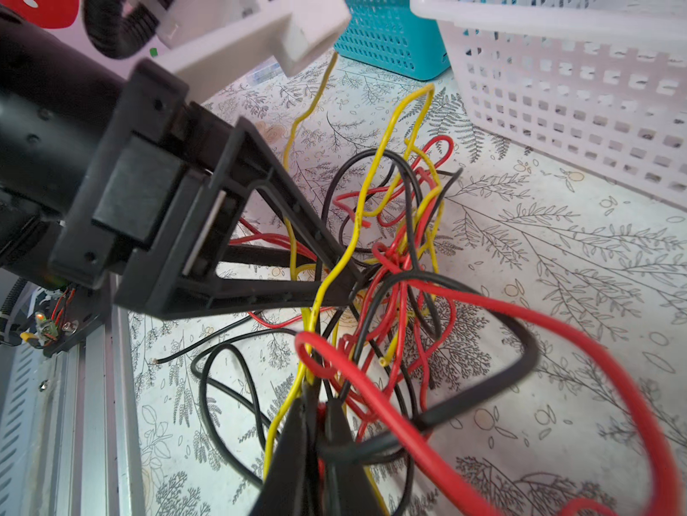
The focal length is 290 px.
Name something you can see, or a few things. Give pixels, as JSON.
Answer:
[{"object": "cables", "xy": [391, 276]}]

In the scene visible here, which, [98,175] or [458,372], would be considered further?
[458,372]

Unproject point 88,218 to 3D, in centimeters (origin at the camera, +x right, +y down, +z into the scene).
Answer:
(-7.4, -1.1, 7.7)

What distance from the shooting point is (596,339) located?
16.3cm

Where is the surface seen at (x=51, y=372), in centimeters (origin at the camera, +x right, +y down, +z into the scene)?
(-27.9, 10.2, 25.1)

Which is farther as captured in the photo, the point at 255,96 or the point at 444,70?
the point at 255,96

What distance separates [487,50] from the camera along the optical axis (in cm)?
18.6

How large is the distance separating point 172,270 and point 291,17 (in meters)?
0.105

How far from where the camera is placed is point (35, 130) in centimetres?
8.5

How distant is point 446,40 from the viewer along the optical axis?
0.671ft

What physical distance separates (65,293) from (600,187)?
19.33 inches

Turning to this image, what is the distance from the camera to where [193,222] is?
8.8 centimetres

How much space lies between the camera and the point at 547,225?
202 millimetres

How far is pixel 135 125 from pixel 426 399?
17.7 cm

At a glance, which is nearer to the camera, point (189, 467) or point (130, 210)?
point (130, 210)

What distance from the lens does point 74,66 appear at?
0.305 ft

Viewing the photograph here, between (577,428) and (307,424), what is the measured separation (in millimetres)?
138

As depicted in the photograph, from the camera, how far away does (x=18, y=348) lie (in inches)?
11.23
